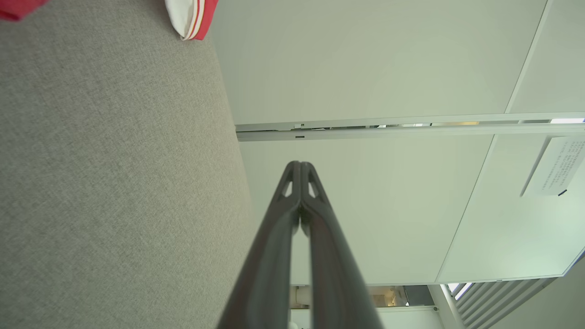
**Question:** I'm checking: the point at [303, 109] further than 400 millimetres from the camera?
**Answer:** yes

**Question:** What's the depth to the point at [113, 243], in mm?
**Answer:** Somewhere near 167 millimetres.

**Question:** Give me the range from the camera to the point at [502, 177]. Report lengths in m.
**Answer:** Its depth is about 0.869 metres.

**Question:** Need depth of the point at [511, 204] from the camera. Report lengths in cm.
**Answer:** Depth: 94.0 centimetres.

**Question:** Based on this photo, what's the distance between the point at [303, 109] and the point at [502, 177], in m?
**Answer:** It comes to 0.850 metres.

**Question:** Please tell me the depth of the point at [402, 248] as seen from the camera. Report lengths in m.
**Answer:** Roughly 1.134 metres from the viewpoint.

